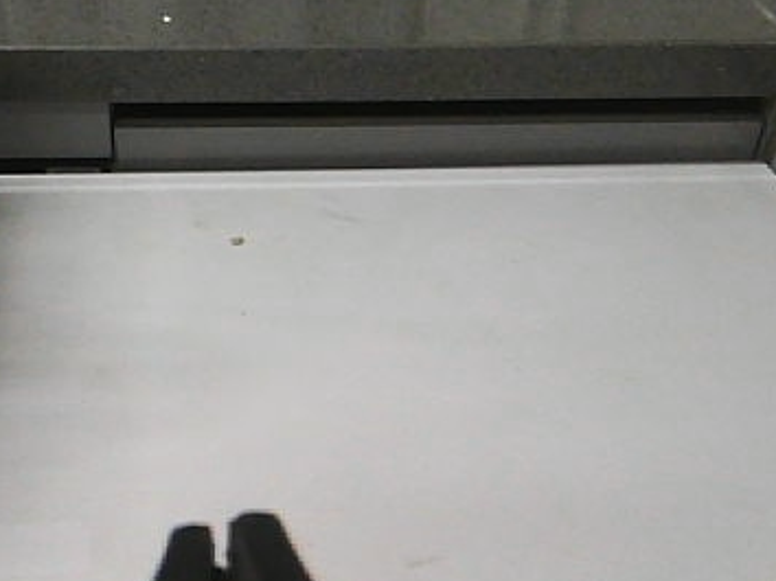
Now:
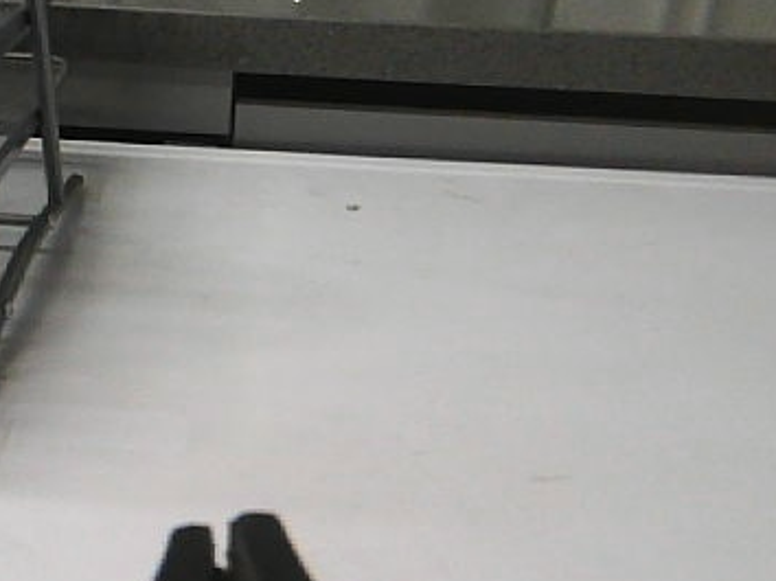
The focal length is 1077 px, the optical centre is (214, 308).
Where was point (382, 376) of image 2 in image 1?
[271, 453]
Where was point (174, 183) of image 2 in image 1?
[60, 225]
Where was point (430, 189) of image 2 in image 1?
[312, 209]
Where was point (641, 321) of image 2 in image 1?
[509, 358]
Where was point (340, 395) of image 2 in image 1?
[233, 482]
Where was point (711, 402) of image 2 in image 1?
[571, 452]
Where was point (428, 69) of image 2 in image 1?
[302, 88]
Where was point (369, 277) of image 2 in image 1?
[256, 329]
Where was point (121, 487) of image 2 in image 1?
out of view
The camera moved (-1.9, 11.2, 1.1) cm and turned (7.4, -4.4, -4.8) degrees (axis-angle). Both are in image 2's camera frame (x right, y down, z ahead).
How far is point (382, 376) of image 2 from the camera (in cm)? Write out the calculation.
Match in image 1: (271, 453)
Lens distortion: small
Corrected for the turn = (271, 453) rotated by (-7.4, 4.4, 4.8) degrees = (338, 607)
Disparity in y = 607 − 376 = 231 px
Pixels from centre = 607 − 308 = 299 px
Depth = (focal length × move down − pixels from centre × move ahead) / disparity = (1077 × 11.2 − 299 × 1.1) / 231 = (12062.4 − 328.9) / 231 = 11733.5 / 231 = 50.8 cm
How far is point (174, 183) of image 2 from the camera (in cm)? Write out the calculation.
Match in image 1: (60, 225)
Lens distortion: small
Corrected for the turn = (60, 225) rotated by (-7.4, 4.4, 4.8) degrees = (146, 355)
Disparity in y = 355 − 183 = 172 px
Pixels from centre = 355 − 308 = 47 px
Depth = (focal length × move down − pixels from centre × move ahead) / disparity = (1077 × 11.2 − 47 × 1.1) / 172 = (12062.4 − 51.7) / 172 = 12010.7 / 172 = 69.8 cm
